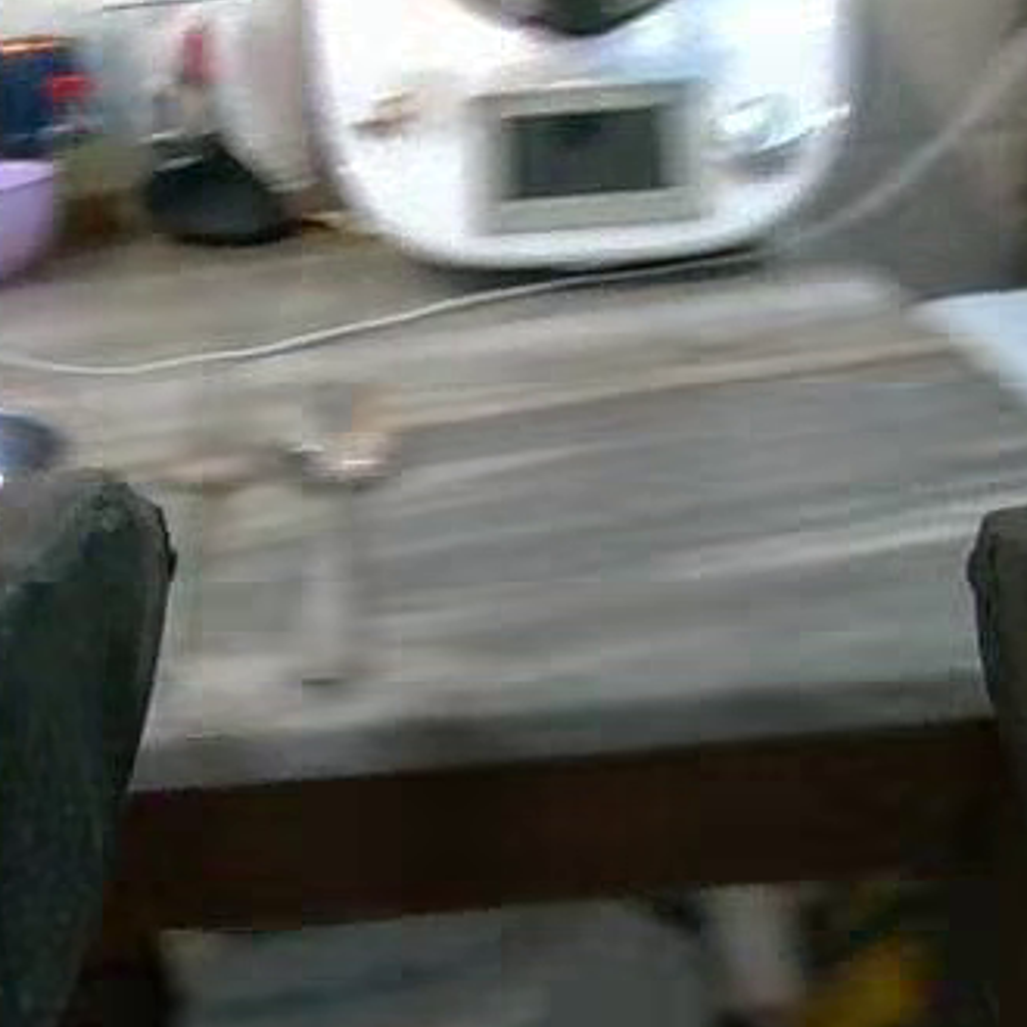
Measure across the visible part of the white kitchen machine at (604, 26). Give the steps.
Physical size ≈ 31.4 cm
Edges: (309, 26), (854, 26)
Size in the image = 854 − 309 = 545 px
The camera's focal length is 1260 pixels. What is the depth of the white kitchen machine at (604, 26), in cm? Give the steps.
Depth = focal length × physical size ÷ size in the image = 1260 × 31.4 ÷ 545 = 72.6 cm
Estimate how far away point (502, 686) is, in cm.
33.8
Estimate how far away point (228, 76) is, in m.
0.89
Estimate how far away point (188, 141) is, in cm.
90.1
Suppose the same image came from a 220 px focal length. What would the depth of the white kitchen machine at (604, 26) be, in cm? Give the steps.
Depth = focal length × physical size ÷ size in the image = 220 × 31.4 ÷ 545 = 12.7 cm
